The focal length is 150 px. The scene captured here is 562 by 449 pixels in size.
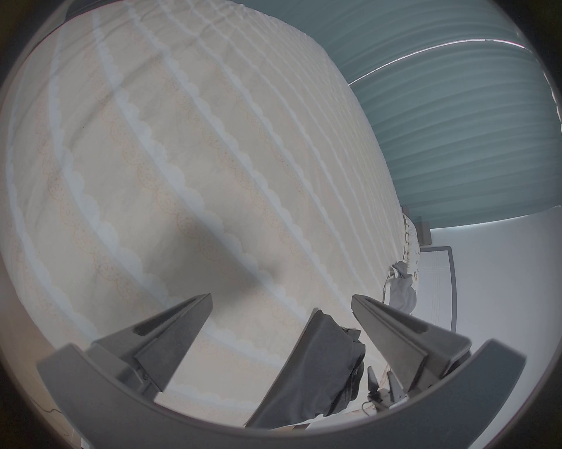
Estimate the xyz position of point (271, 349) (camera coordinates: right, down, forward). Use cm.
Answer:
(-1.1, 16.2, 16.2)

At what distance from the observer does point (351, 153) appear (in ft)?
1.327

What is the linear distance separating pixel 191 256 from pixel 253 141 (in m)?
0.154

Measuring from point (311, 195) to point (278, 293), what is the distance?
157 mm

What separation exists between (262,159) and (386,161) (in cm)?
152.9

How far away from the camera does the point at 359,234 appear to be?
1.179 ft

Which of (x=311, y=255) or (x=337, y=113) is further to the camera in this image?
(x=337, y=113)

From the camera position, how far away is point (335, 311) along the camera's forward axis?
25.8 cm

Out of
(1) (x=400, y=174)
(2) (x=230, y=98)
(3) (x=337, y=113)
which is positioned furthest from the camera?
(1) (x=400, y=174)

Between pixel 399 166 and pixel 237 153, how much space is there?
160.4 centimetres

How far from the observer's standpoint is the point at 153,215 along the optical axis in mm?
106

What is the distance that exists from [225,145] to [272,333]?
0.233m

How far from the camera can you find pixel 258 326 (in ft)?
0.511

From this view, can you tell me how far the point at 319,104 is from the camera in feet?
1.072

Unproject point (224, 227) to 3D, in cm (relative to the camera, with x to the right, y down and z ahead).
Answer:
(-5.5, 0.3, 14.7)

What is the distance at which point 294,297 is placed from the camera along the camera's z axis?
0.197 metres

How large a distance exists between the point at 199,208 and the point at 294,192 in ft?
0.437

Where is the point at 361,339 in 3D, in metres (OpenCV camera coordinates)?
(0.238, 0.335, 0.343)

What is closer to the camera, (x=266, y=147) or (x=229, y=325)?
(x=229, y=325)

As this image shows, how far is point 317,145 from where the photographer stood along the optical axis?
10.87 inches

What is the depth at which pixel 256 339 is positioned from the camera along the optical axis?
15.2 centimetres

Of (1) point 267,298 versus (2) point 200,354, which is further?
(1) point 267,298

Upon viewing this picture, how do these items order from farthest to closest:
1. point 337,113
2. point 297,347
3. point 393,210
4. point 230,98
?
1. point 393,210
2. point 337,113
3. point 297,347
4. point 230,98
